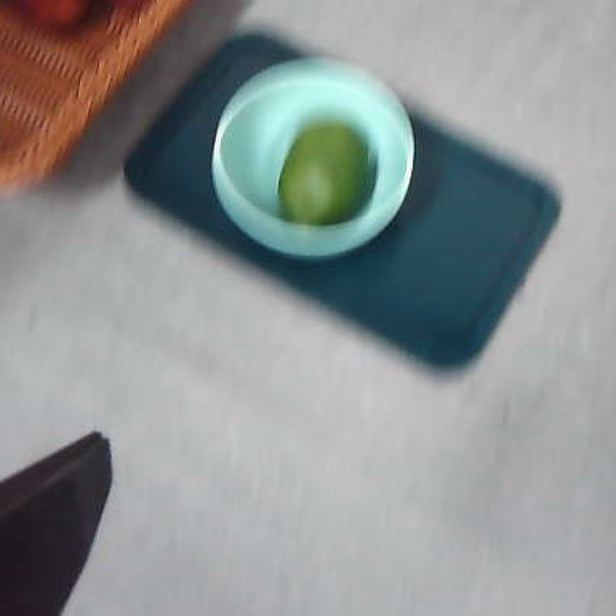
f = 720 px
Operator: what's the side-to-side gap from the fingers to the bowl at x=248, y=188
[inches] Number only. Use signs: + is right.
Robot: -3.1
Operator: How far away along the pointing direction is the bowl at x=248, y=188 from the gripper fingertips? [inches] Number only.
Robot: 13.1
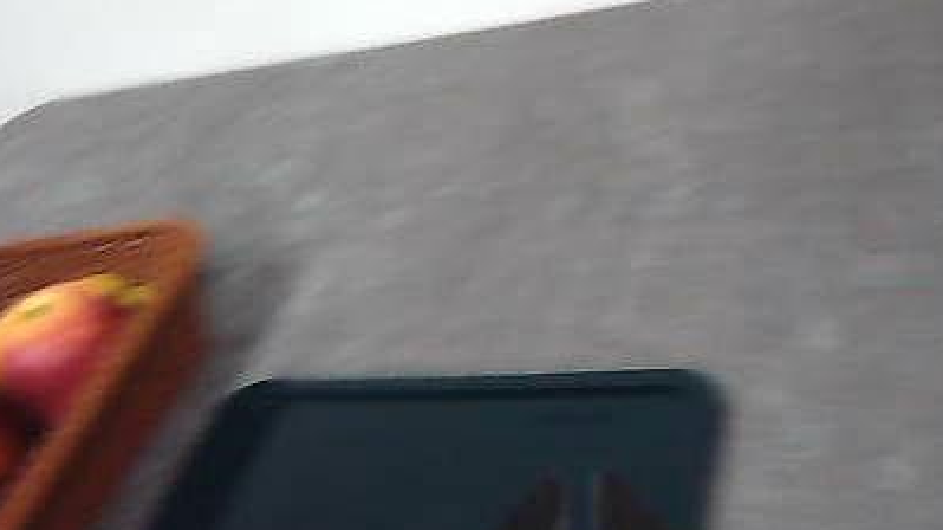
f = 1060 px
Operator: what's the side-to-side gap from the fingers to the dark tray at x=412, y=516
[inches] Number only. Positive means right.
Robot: -2.7
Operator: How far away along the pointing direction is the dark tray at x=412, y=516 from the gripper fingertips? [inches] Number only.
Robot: 11.1
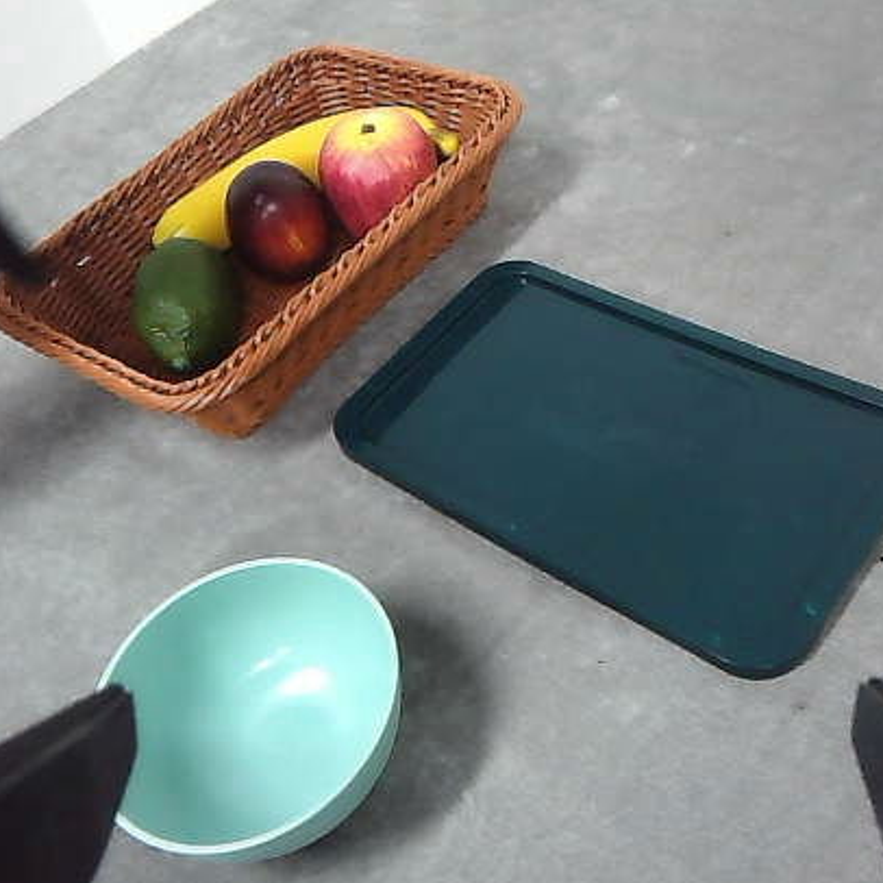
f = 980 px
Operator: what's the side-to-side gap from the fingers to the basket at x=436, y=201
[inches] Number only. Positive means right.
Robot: -1.2
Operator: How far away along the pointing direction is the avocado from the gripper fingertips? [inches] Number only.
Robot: 15.9
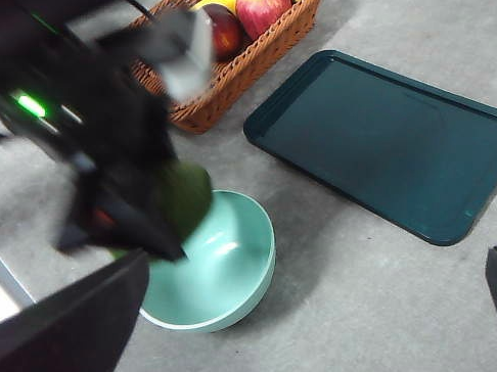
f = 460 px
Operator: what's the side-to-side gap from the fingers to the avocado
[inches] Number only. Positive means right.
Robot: -3.5
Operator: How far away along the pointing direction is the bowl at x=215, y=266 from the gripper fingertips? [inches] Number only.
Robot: 9.6
